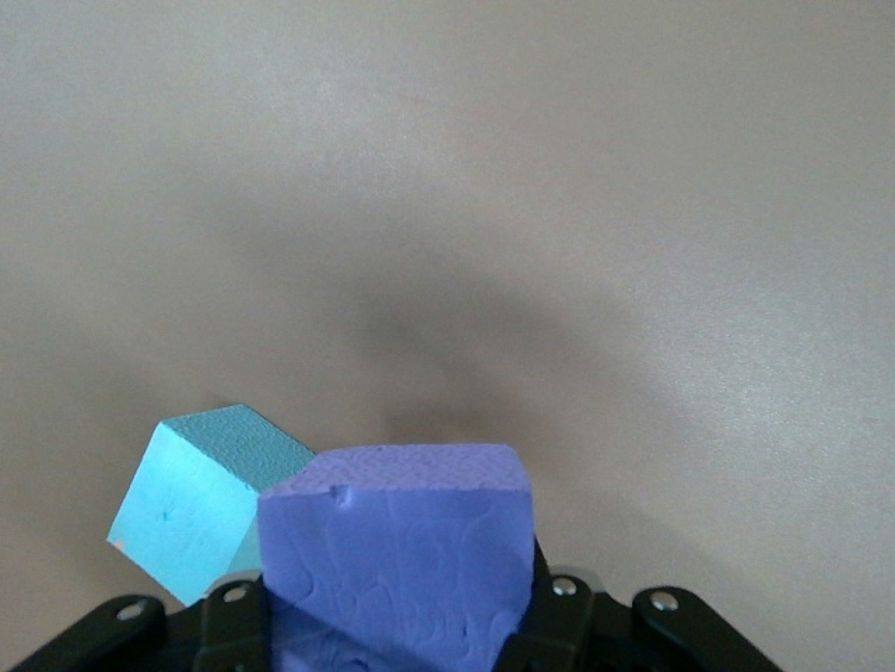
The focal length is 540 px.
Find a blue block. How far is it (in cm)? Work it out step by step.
Position in the image: (185, 524)
Edges: (165, 587), (249, 409)
Size in pixels = sqrt((249 - 165)**2 + (587 - 409)**2) = 197 px
Actual size ~ 8.6 cm
Depth = focal length * actual size / size in pixels = 540 * 8.6 / 197 = 23.6 cm
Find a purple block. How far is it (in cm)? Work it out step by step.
Position in the image: (399, 546)
Edges: (262, 557), (532, 557)
Size in pixels = 532 - 262 = 270 px
Actual size ~ 5.6 cm
Depth = focal length * actual size / size in pixels = 540 * 5.6 / 270 = 11.2 cm
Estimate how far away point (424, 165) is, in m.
0.253
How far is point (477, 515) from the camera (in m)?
0.108
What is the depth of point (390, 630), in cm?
11.0
